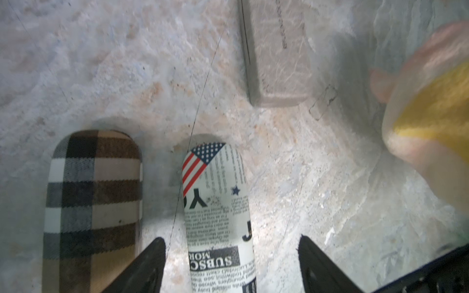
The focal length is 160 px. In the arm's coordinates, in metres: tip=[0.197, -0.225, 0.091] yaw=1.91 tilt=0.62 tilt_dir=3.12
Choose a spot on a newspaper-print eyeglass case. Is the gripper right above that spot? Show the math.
Newspaper-print eyeglass case: at (215, 202)
Spot straight below the gripper: (216, 216)
Offset right in the picture: about -0.001 m
Offset up in the picture: about 0.012 m
Picture right, in the arm's axes = (cos(yaw), sin(yaw)) = (cos(1.91), sin(1.91)) = (-0.333, 0.943)
Picture up, in the arm's axes = (-sin(yaw), cos(yaw)) = (-0.943, -0.333)
Move = offset right * picture right + offset up * picture up = -0.001 * (-0.333, 0.943) + 0.012 * (-0.943, -0.333) = (-0.011, -0.005) m
Target = tip + move = (0.197, -0.225) + (-0.011, -0.005) = (0.186, -0.230) m
Length of the move = sqrt((-0.011)^2 + (-0.005)^2) = 0.012 m
Lined up (within 0.02 m)? 0.012 < 0.02, so yes
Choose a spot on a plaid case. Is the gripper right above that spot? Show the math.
Plaid case: at (94, 202)
Spot straight below the gripper: (216, 216)
Offset right in the picture: about -0.094 m
Offset up in the picture: about 0.017 m
Picture right, in the arm's axes = (cos(yaw), sin(yaw)) = (cos(1.91), sin(1.91)) = (-0.333, 0.943)
Picture up, in the arm's axes = (-sin(yaw), cos(yaw)) = (-0.943, -0.333)
Move = offset right * picture right + offset up * picture up = -0.094 * (-0.333, 0.943) + 0.017 * (-0.943, -0.333) = (0.015, -0.094) m
Target = tip + move = (0.197, -0.225) + (0.015, -0.094) = (0.212, -0.319) m
Length of the move = sqrt(0.015^2 + (-0.094)^2) = 0.095 m
Lined up (within 0.02 m)? 0.095 >= 0.02, so no
